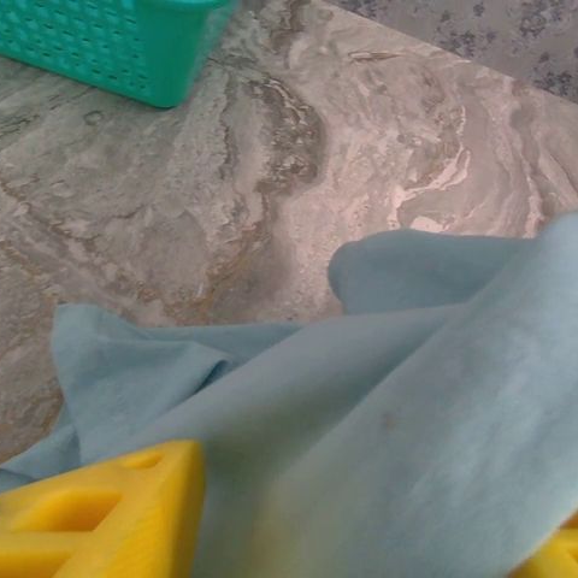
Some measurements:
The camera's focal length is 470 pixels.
Sideways direction for the basket at x=82, y=41 to reach alignment with the gripper, in image terms: right.
The cloth at x=466, y=399 lies, in relation to the basket at x=82, y=41, on the right side of it in the image.
best vertical move in the frame to get closer to the basket at x=82, y=41: up
